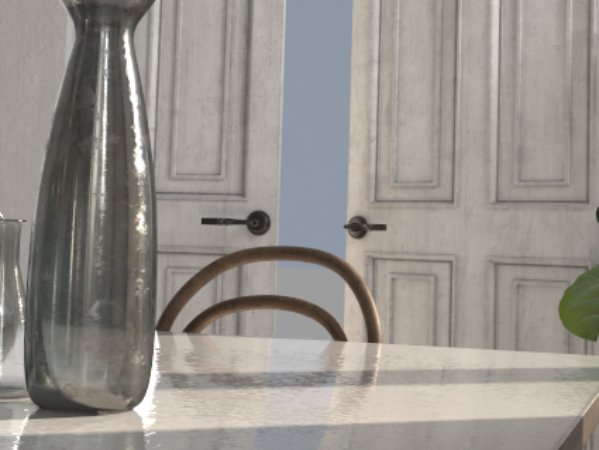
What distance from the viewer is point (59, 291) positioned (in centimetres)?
102

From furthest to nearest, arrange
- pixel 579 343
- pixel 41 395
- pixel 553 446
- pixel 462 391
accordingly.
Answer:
pixel 579 343 → pixel 462 391 → pixel 41 395 → pixel 553 446

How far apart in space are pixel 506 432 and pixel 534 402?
0.21 meters

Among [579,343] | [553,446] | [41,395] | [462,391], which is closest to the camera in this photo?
[553,446]

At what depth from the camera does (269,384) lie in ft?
4.25

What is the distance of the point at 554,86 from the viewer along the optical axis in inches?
154

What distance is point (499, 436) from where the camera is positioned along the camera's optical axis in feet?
3.24

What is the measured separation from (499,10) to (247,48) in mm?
841

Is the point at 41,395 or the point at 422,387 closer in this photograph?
the point at 41,395

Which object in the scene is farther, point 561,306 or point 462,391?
point 561,306

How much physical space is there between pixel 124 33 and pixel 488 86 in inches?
121

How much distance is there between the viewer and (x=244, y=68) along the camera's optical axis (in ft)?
13.6

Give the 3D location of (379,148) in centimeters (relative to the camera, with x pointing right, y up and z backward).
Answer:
(28, 27, -435)

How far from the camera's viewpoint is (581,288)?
11.5ft

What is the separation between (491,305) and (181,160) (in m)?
1.13

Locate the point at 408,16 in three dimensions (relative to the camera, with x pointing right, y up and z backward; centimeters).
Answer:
(38, 72, -428)

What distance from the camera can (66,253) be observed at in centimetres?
102

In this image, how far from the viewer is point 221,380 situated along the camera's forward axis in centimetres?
132

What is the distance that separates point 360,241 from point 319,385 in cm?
308

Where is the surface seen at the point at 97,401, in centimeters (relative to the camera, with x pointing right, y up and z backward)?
(-16, -14, -103)

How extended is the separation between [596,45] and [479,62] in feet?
1.38

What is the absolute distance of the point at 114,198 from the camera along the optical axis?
40.5 inches
